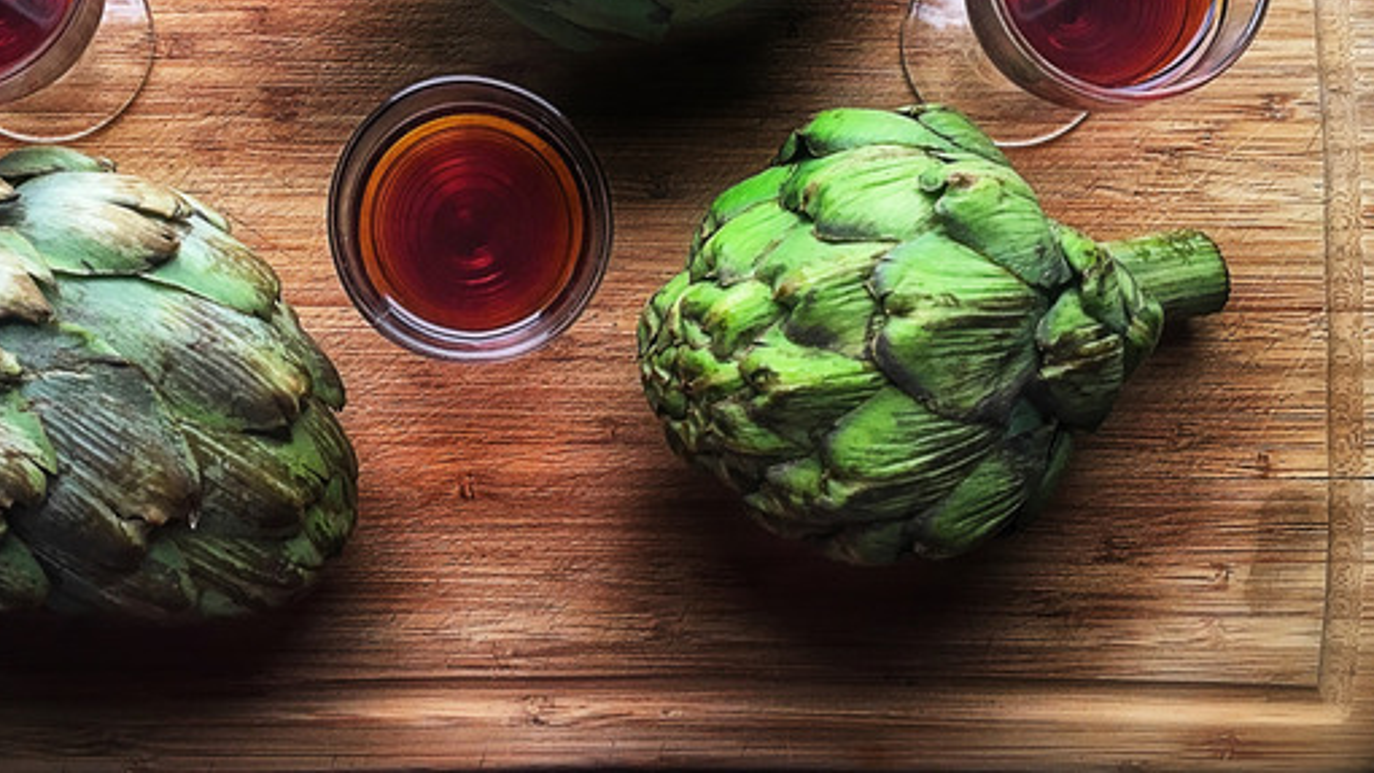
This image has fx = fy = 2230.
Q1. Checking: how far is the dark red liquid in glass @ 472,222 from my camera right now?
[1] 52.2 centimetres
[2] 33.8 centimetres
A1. [1]

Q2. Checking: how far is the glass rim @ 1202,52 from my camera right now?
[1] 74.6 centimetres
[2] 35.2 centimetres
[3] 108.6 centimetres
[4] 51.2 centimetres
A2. [4]

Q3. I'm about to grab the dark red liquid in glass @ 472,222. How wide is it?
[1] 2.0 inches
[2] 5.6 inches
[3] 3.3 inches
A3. [1]

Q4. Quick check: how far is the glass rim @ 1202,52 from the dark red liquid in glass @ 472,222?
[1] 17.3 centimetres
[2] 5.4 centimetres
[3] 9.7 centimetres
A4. [1]

